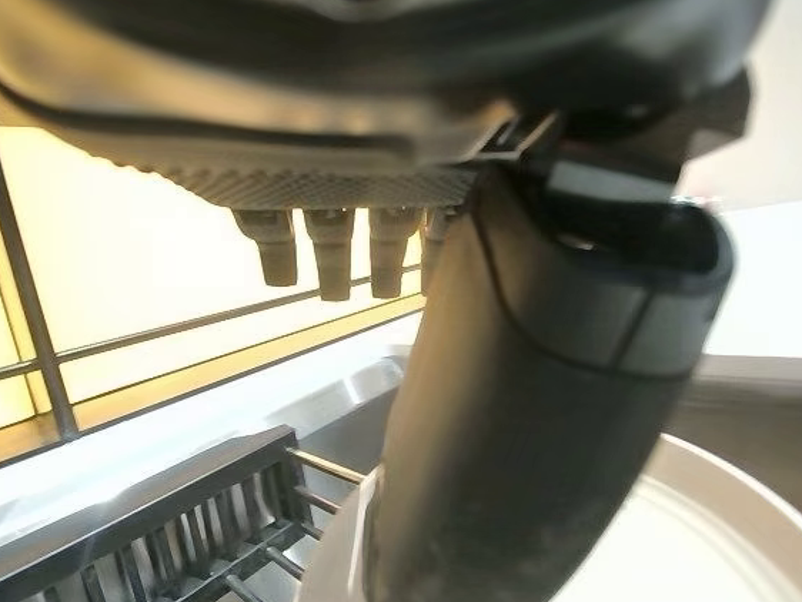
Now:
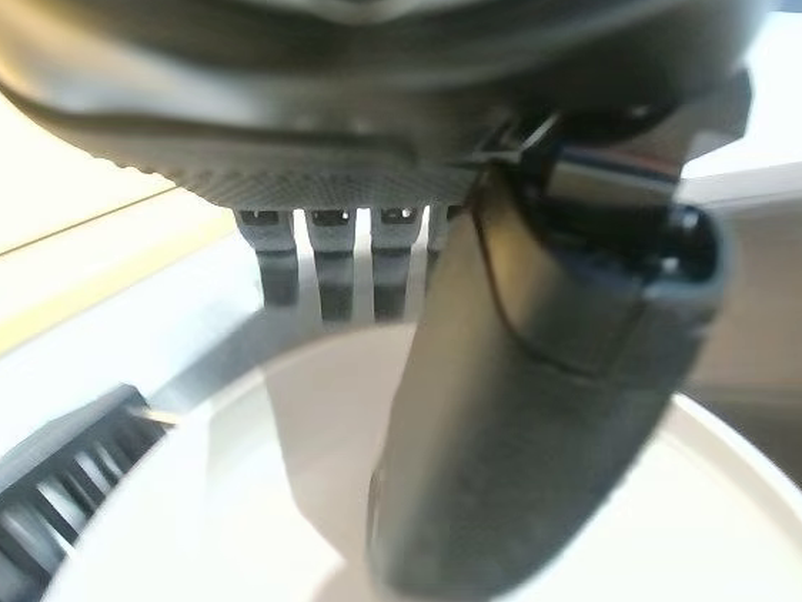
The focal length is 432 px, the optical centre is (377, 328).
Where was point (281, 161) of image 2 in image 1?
on the gripper
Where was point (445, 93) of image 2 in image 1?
on the gripper
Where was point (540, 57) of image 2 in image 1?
on the gripper
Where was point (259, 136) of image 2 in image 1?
on the gripper
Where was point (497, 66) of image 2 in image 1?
on the gripper
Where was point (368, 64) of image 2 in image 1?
on the gripper
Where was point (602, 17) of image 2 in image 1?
on the gripper
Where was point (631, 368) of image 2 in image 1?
on the gripper
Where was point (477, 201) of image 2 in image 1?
on the gripper
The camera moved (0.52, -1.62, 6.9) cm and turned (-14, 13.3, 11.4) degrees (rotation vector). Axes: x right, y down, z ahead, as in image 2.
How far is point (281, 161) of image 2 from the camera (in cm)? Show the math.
In image 1: it moves with the camera, so can't triangulate
Estimated depth ≈ 6.2 cm
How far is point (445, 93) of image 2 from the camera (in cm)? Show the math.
In image 1: it moves with the camera, so can't triangulate
Estimated depth ≈ 4.9 cm
